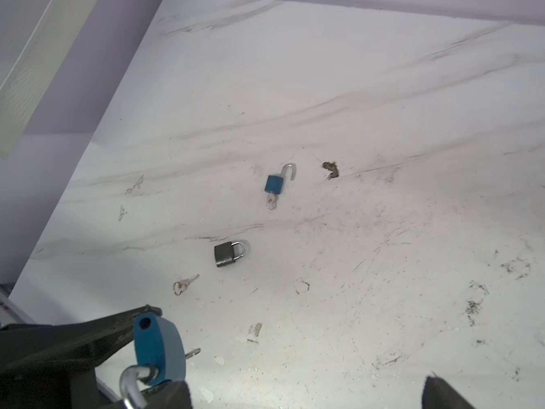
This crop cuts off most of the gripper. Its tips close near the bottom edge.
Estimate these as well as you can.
How deep is the small silver key at (181, 284) relative to the fingertips, in the gripper's pointing direction? A rough figure will do.
30 centimetres.
How far does the hand need to go straight ahead to be even with the dark padlock at (225, 250)? A rough figure will do.
Approx. 31 centimetres.
Project the fingertip-to-small blue padlock at (273, 186) vector onto the approach axis: how long is it? A rough figure will do.
35 centimetres from the fingertips.
Would the gripper have to move left or right to meet the small blue padlock at (273, 186)?
Should be left.
Operator check: the small silver key at (181, 284) left or right of TCP?
That's left.
What's the horizontal offset of the dark padlock at (225, 250) from the tool tip in this view? A rough figure will do.
Roughly 12 centimetres to the left.
